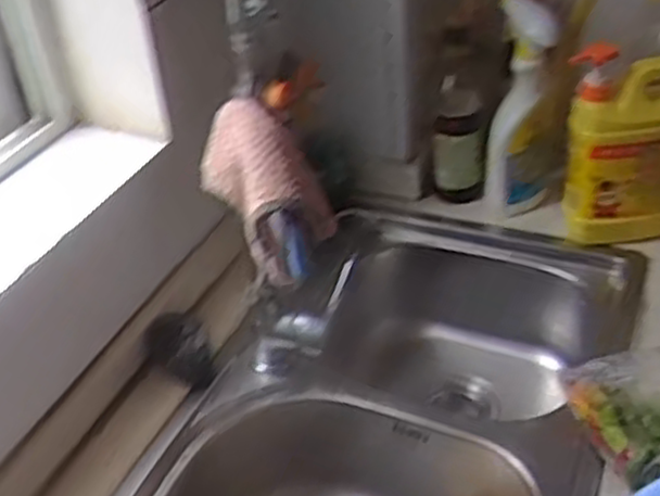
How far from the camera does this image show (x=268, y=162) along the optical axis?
2.032 feet

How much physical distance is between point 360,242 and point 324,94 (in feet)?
0.693

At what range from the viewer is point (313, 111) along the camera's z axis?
3.679 feet

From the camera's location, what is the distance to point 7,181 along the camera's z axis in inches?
40.48

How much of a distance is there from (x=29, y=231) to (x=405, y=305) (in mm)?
518

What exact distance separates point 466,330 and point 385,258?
0.564 feet

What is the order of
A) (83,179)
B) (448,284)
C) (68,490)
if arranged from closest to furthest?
(68,490) → (83,179) → (448,284)

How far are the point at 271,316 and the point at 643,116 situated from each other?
470 millimetres

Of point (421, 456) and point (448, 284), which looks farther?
point (448, 284)

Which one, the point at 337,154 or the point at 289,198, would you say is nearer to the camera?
the point at 289,198

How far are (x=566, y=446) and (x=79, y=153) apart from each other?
25.67 inches

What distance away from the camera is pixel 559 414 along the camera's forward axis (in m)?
0.877

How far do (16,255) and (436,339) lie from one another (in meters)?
0.576

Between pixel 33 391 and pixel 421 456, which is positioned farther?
pixel 33 391

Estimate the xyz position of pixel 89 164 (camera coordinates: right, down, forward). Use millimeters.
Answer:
(-301, -104, 1027)

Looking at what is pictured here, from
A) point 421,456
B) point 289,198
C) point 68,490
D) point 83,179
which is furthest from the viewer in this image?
point 83,179

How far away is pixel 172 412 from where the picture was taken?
2.946 ft

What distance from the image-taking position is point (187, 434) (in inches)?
34.70

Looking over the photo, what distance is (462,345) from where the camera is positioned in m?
1.163

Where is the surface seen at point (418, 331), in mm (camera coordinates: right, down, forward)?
(127, 120, 1220)

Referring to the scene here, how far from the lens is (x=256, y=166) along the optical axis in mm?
625

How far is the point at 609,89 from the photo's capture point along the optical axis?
951 millimetres

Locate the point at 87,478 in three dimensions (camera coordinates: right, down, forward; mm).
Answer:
(-248, 235, 851)
